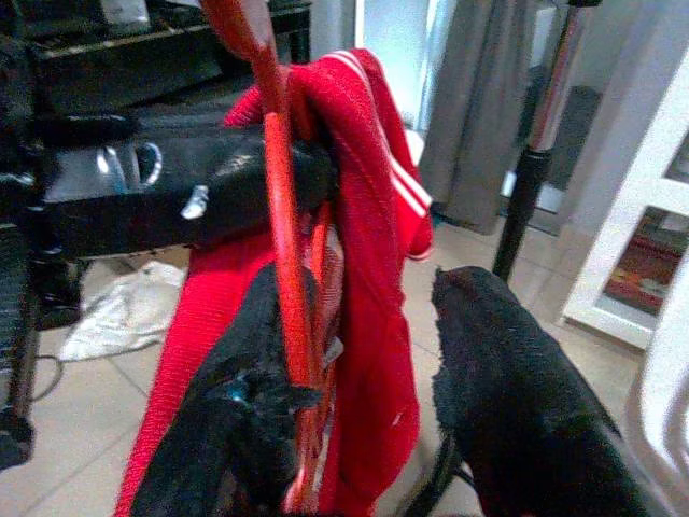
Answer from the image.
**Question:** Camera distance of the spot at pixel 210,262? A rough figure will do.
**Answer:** 107mm

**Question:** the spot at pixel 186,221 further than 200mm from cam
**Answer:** no

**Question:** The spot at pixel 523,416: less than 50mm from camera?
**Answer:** no

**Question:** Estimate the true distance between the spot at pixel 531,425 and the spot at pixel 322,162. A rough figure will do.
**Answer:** 76mm

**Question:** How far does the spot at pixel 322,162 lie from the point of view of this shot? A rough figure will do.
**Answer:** 111mm

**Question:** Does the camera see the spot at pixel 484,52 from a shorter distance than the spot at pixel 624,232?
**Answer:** no

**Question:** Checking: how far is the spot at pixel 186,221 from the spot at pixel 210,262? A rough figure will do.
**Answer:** 14mm

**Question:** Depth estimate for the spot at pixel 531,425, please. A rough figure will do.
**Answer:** 61mm

